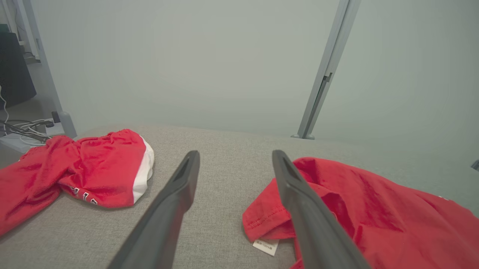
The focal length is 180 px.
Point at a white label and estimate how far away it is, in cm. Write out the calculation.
Location: (267, 246)
Edge pixels: (255, 240), (276, 248)
Size in the image = sqrt((276 - 255)^2 + (248 - 240)^2) = 22 px
Real size ≈ 2.6 cm
Distance = focal length * real size / size in the image = 180 * 2.6 / 22 = 21.3 cm
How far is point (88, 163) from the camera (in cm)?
24.5
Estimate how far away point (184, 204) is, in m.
0.08
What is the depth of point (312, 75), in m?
0.67
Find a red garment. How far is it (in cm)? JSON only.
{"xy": [413, 231], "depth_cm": 20.5}
